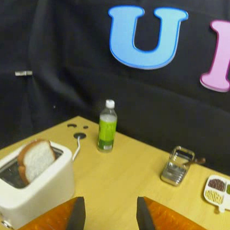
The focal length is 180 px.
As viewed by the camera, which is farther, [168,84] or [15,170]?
[168,84]

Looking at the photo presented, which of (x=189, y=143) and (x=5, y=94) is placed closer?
(x=189, y=143)

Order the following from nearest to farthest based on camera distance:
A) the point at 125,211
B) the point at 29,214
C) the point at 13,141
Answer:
1. the point at 29,214
2. the point at 125,211
3. the point at 13,141

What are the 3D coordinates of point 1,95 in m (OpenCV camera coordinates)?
(-0.625, -0.136, 0.847)

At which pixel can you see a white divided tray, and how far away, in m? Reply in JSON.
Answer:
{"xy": [223, 193], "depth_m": 0.421}

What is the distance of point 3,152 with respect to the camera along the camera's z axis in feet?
1.825

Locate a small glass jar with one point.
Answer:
(177, 166)

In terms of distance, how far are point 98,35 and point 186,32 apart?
390 mm

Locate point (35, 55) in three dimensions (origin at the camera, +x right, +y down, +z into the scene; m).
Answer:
(-0.455, -0.401, 0.914)

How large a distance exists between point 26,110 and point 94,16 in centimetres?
71.9

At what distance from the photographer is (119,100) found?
2.584 ft

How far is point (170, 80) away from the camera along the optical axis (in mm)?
645

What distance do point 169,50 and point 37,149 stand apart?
58.2 centimetres

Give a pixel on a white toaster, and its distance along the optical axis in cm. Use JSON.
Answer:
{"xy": [28, 191], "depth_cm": 23.9}

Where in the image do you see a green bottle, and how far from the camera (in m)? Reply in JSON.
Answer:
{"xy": [108, 126], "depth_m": 0.619}

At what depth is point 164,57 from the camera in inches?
24.76

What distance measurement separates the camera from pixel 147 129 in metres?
0.752

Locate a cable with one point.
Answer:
(78, 145)

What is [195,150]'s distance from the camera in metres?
0.661

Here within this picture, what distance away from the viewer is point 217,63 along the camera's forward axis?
0.532 m

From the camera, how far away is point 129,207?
389 mm

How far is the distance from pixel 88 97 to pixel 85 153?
1.192 ft
